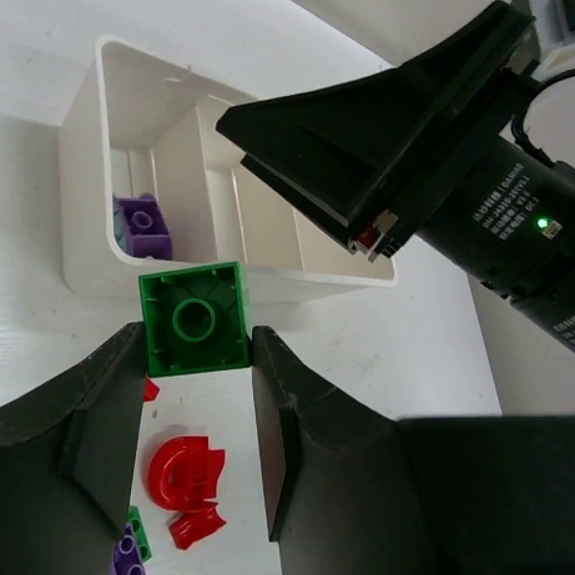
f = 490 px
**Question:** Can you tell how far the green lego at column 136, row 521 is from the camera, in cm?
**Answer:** 29 centimeters

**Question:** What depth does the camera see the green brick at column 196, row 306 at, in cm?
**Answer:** 15 centimeters

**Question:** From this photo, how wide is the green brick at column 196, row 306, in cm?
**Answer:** 3 centimeters

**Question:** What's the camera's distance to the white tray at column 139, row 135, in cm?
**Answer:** 37 centimeters

